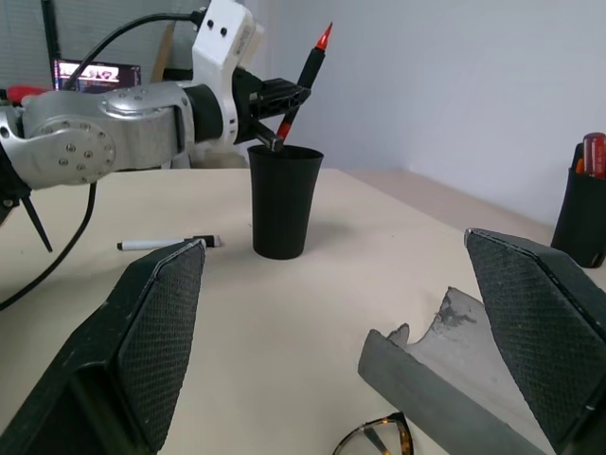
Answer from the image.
Of the two, the surface at column 212, row 233 and the surface at column 197, row 242, which one is farther back? -> I'd go with the surface at column 212, row 233.
which of the surface at column 586, row 165 and the upright black cup at pixel column 282, row 202 does the camera see from farther away -> the surface at column 586, row 165
Give me the direct distance from the upright black cup at pixel column 282, row 202 to the surface at column 379, row 408. I need it in centimeters. -> 21.5 centimeters
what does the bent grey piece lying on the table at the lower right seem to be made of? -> sheet metal
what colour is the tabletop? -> it's a pale cream colour.
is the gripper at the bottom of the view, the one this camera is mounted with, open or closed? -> it's open, with a wide gap between its two fingers.
Between the surface at column 50, row 112 and the surface at column 145, row 362, which is at greater depth? -> The surface at column 50, row 112 is farther.
